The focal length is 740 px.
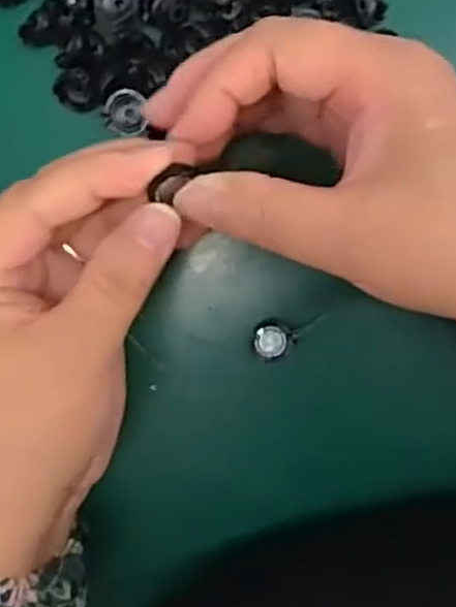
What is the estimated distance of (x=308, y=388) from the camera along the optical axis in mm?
320

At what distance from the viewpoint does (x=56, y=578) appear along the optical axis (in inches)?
9.88

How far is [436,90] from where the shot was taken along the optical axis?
194mm

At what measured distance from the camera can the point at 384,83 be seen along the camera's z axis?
19.4 cm

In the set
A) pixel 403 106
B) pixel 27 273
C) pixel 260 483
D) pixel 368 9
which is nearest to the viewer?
pixel 403 106

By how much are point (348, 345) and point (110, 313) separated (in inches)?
5.57

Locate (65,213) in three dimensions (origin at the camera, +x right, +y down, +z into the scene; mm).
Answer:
(-45, -25, 209)

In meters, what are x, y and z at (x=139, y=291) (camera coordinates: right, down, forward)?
(-0.025, -0.003, 0.212)

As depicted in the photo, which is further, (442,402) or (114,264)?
(442,402)

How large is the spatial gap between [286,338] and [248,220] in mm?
91

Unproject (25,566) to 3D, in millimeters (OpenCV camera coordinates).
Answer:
(-65, 84, 239)

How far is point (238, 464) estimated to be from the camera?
313 mm

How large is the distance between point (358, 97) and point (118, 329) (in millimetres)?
92

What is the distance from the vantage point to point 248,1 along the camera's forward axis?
0.27m

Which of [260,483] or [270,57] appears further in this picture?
[260,483]

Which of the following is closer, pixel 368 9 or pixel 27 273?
pixel 27 273

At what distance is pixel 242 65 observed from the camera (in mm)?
207

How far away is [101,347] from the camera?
0.21 metres

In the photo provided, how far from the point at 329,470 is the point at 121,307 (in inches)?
5.89

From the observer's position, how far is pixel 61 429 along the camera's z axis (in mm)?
211

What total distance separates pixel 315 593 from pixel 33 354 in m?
0.17

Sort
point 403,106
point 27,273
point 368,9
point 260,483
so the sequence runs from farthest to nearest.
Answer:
point 260,483 > point 368,9 > point 27,273 > point 403,106

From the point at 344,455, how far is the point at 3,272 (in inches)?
6.83
